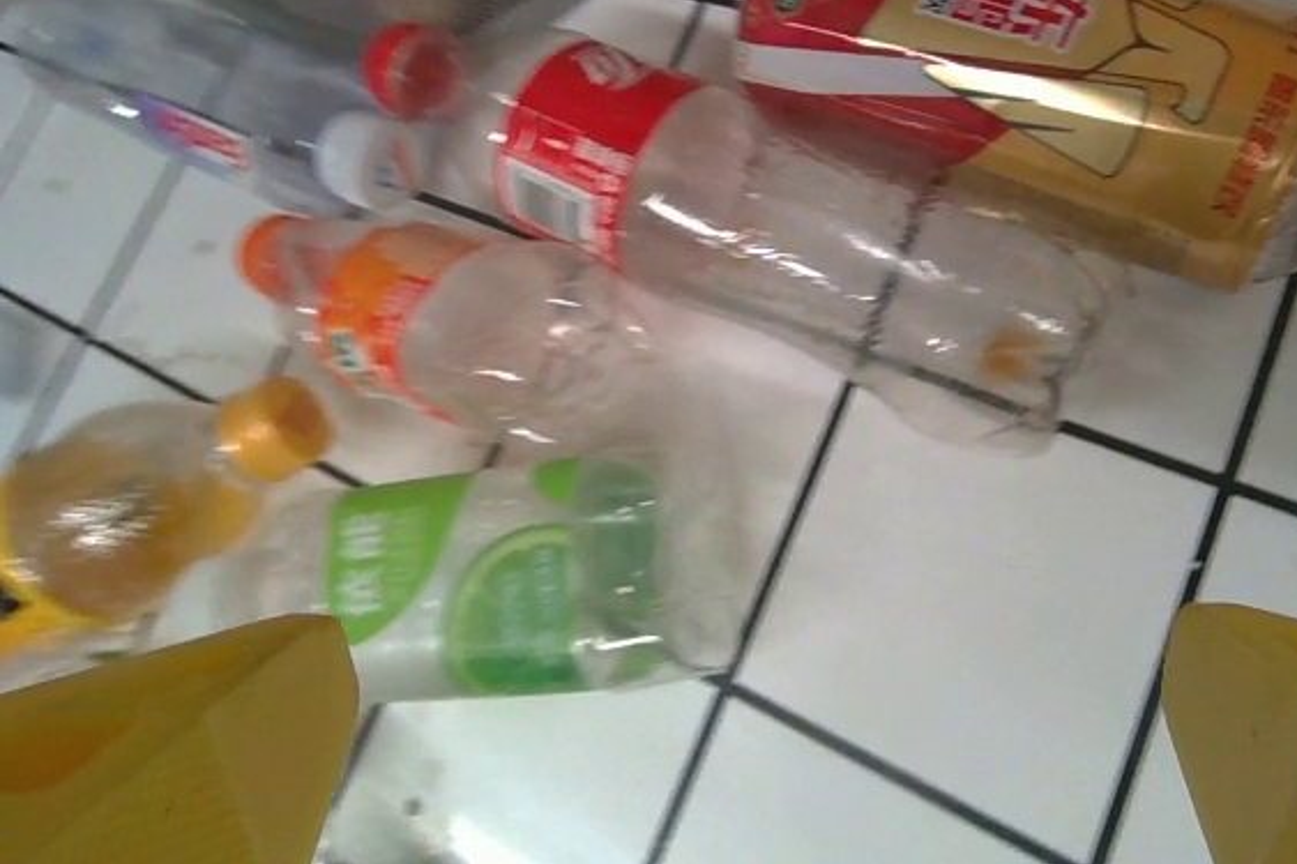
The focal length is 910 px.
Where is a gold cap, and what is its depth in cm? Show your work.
Pixel: (272, 427)
Edge pixels: (252, 388), (295, 472)
Span in the image = sqrt((295 - 252)^2 + (472 - 388)^2) = 94 px
Physical span: about 2.8 cm
Distance from the camera = focal length * physical span / span in the image = 910 * 2.8 / 94 = 27.1 cm
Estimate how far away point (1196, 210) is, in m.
0.196
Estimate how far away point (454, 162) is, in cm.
33.0
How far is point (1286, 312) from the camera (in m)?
0.233
